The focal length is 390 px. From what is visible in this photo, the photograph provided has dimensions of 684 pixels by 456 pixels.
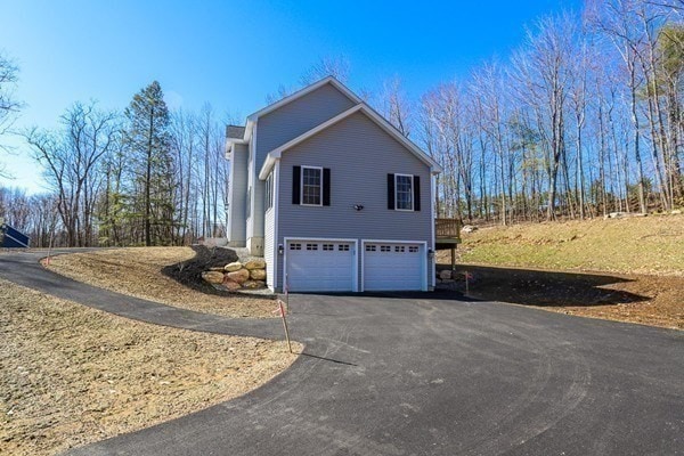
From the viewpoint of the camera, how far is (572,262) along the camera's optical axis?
18.4 meters

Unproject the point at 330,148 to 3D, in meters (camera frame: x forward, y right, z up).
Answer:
(15.22, -0.46, 3.07)

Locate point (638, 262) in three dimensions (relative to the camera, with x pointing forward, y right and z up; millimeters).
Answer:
(15906, 12031, -1409)

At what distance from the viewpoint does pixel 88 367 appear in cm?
616

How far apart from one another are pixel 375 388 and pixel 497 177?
31.0 metres

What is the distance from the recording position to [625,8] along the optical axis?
1825 cm

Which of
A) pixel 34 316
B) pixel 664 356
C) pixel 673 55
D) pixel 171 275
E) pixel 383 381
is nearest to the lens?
pixel 383 381

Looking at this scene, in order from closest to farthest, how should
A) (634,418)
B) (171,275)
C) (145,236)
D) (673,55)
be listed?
(634,418) → (171,275) → (673,55) → (145,236)

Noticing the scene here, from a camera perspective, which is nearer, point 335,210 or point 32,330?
point 32,330

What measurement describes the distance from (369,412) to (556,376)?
9.34ft

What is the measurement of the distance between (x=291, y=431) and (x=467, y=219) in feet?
106

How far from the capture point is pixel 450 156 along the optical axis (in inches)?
1378

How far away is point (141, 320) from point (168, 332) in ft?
3.62

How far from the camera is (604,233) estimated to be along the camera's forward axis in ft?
65.3

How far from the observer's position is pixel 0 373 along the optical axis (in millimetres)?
5715

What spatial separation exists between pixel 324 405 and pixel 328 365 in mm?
1517

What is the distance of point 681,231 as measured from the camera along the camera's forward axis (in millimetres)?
16688

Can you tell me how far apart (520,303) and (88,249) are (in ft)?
62.6

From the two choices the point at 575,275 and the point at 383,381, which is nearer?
the point at 383,381

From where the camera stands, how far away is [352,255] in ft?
49.3

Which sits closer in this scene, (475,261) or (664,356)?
(664,356)

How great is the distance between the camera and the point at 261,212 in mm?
17109

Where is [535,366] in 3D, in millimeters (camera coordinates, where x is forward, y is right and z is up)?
(5891, 2899, -2078)
